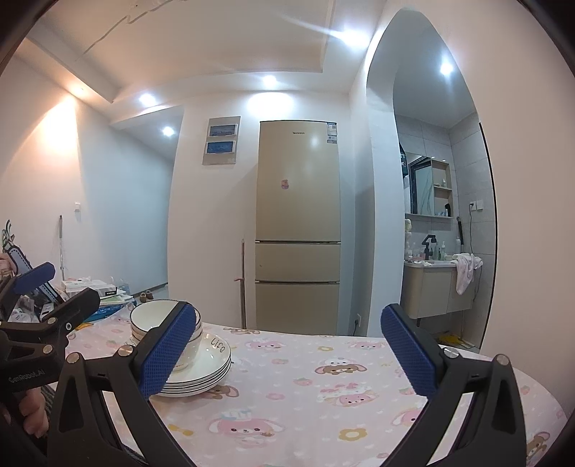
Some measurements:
I need the depth offset of pixel column 145, row 219 relative to pixel column 322, row 239, please. In m, please. Roughly is fine. Answer in a sentence.
Answer:
It's 1.7 metres deeper.
Depth to pixel column 183, row 72, please. In m, please. Roughly is fine. Tell me briefly.
Answer:
Close to 1.5 metres.
So how far away from us is pixel column 432, row 192 in this picture, in m? Roughly is fine. Tell me briefly.
Answer:
Maybe 1.8 metres.
how far between pixel column 322, row 239 and pixel column 145, row 219
In m, please. Roughly is fine. Tell me briefly.
Answer:
~3.0 metres
From where this photo was taken, how far away is pixel column 420, row 101, in m? Roughly is fine. Tell me briefly.
Answer:
1.5 metres or so.
If I drew a straight line from pixel column 194, row 74 to pixel column 432, row 192, how long would it be, in m? Roughly is fine. Tell me briefly.
Answer:
Looks like 2.6 metres.
Need depth of pixel column 387, row 188 from the camera. In m, please. Roughly is fine. Tell me briefly.
Answer:
Maybe 1.4 metres.
